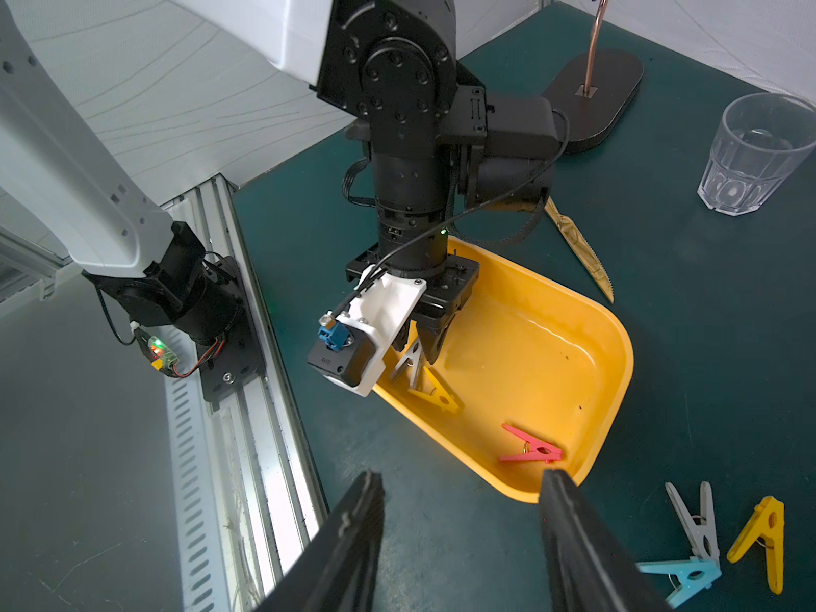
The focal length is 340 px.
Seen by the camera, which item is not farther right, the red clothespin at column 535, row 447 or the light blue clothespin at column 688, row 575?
The red clothespin.
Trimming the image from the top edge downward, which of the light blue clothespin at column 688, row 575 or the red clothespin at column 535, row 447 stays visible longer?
The light blue clothespin.
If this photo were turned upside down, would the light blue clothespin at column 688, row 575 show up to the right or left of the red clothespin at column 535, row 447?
Left.
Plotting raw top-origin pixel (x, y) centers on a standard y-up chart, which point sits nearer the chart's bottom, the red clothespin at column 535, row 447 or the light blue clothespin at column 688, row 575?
The red clothespin.
